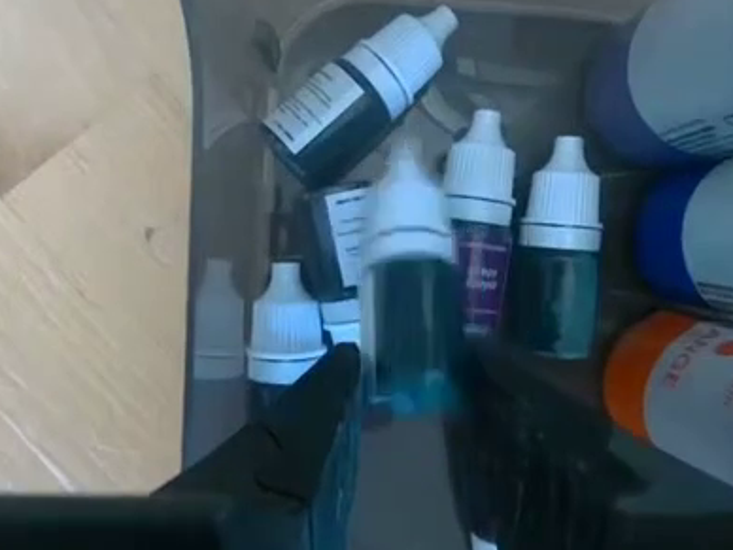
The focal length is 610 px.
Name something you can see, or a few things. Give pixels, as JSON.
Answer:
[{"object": "teal bottle", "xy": [410, 324]}]

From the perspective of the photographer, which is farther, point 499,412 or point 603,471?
point 499,412

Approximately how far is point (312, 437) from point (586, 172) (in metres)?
0.091

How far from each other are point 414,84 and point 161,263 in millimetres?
72

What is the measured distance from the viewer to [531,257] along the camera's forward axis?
0.132 m

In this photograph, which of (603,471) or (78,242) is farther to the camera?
(78,242)

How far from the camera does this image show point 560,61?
0.148m

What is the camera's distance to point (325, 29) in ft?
0.475

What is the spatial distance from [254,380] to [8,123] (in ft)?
0.273

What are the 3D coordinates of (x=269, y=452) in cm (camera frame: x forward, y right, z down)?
(6.7, -1.1, 1.9)

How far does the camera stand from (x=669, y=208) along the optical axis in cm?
13.1

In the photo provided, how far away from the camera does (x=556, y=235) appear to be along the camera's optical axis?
0.130m

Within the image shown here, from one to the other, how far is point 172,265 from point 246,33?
5.7cm

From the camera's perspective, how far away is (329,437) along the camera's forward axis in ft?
0.232

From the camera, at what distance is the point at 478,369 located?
9.6cm

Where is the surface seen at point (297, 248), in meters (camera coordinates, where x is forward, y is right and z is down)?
(0.141, -0.016, -0.006)

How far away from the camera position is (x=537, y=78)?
0.486 feet

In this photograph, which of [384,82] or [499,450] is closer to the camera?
[499,450]
